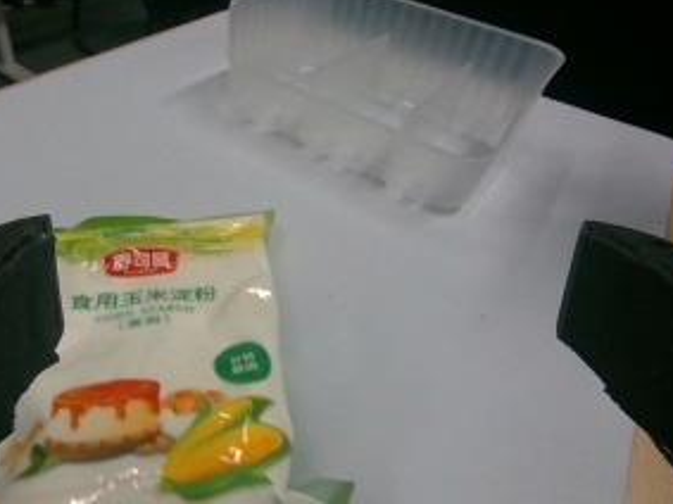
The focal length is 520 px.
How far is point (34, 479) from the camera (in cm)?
17.5
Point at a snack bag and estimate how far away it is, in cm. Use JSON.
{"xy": [155, 414], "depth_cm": 19.2}
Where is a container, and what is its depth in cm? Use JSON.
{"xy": [395, 86], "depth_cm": 47.4}
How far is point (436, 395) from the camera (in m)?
0.26
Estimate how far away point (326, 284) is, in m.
0.31
